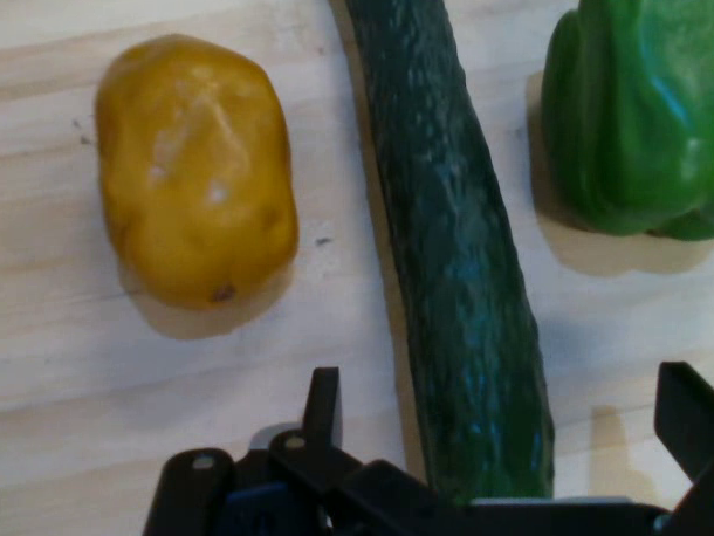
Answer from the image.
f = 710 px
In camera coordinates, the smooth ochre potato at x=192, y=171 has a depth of 200 millimeters.
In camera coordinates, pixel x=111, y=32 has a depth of 283 millimeters.
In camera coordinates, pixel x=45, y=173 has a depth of 261 millimeters.
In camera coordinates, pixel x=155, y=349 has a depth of 236 millimeters.
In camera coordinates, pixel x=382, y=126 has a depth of 232 millimeters.
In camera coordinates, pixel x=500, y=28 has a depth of 276 millimeters.
